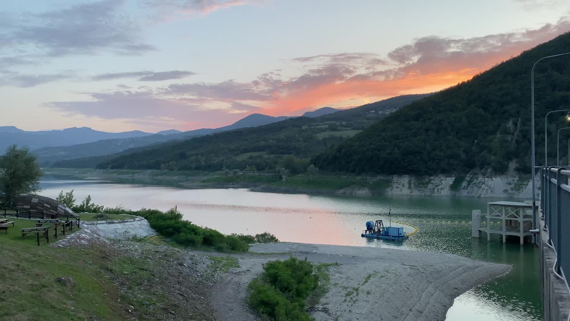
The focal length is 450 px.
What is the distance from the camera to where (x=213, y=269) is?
19.3 metres

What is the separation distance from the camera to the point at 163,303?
13781mm

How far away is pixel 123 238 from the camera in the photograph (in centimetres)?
1967

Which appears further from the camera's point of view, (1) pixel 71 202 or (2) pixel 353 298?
(1) pixel 71 202

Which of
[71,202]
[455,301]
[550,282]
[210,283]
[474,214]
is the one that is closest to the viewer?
[550,282]

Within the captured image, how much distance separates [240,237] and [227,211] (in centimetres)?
2769

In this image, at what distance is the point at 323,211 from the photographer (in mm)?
60219

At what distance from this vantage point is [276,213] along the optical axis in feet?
192

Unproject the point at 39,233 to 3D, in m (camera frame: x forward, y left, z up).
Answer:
(15.38, 8.44, -2.50)

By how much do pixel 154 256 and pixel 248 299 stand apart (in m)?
4.19

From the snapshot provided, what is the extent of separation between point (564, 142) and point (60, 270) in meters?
77.7

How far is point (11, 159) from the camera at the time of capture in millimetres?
26922

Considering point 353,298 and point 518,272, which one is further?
point 518,272

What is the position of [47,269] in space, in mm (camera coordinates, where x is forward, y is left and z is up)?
(12250, 6493, -2993)

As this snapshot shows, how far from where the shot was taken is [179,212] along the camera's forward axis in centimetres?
2609

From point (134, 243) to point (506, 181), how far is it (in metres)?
76.2

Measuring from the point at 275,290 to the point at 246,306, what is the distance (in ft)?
6.35

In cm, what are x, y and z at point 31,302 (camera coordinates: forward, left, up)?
(1013, 574, -320)

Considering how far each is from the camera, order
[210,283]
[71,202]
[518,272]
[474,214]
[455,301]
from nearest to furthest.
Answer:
1. [210,283]
2. [455,301]
3. [518,272]
4. [71,202]
5. [474,214]

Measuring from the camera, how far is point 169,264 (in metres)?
17.5

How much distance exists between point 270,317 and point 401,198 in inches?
2644

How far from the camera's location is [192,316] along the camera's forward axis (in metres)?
14.0
